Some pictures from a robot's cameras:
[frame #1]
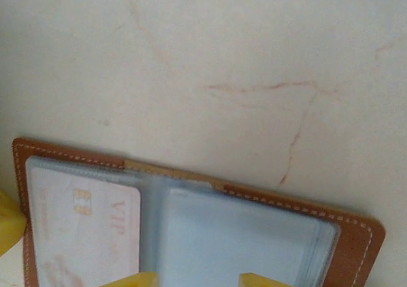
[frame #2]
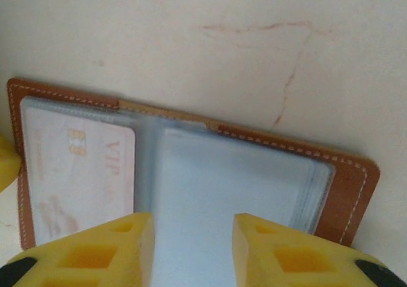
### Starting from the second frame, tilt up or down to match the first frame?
up

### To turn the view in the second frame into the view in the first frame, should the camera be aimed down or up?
up

